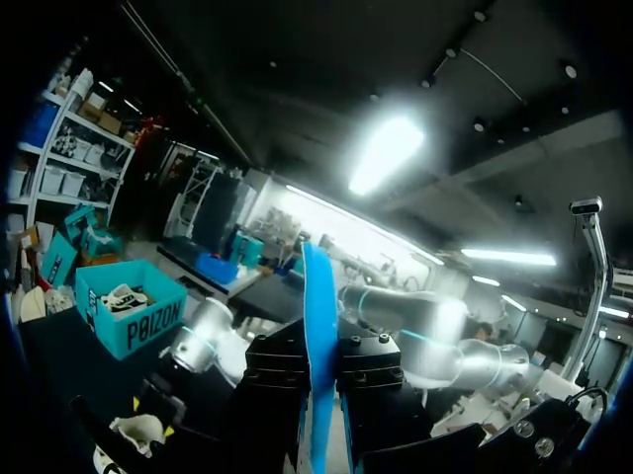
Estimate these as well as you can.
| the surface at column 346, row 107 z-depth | 2.54 meters |
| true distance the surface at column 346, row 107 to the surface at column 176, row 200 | 3.75 meters |
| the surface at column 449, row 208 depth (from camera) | 3.80 meters |
